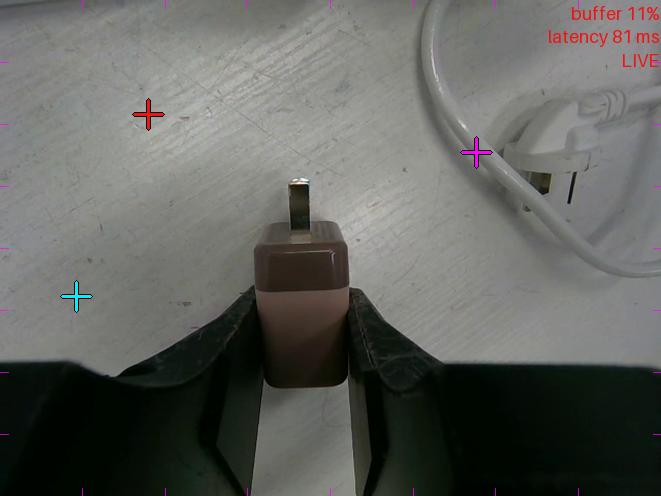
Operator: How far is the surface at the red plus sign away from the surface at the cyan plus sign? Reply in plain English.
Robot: Somewhere around 6.5cm.
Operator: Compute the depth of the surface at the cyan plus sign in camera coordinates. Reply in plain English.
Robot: Maybe 13.5cm.
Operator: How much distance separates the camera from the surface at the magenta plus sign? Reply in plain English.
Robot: The camera is 15.0cm from the surface at the magenta plus sign.
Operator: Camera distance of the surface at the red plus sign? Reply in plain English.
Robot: It's about 13.1cm away.
